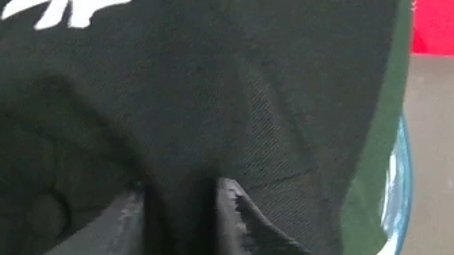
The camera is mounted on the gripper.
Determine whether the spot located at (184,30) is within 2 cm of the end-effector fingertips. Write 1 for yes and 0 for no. 0
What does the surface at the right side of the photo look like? It is a plain, greyish-beige surface.
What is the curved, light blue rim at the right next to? A green edge
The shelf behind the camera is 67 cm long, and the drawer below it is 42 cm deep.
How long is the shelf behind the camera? 67 cm
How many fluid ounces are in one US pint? There are 16 US fluid ounces in one US pint.
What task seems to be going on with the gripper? Handling a dark fabric item
